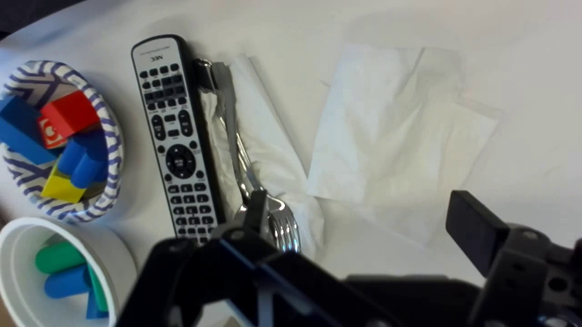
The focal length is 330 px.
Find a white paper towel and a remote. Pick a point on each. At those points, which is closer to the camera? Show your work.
White paper towel: at (401, 140), depth ≈ 23.3 cm
Remote: at (160, 55), depth ≈ 25.7 cm
Compare the depths: 23.3 < 25.7
Answer: white paper towel
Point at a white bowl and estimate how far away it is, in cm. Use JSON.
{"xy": [37, 310], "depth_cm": 34.9}
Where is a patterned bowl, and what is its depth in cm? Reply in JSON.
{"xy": [43, 80], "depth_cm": 29.9}
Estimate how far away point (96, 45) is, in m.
0.302
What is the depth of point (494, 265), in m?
0.093
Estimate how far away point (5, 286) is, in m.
0.337
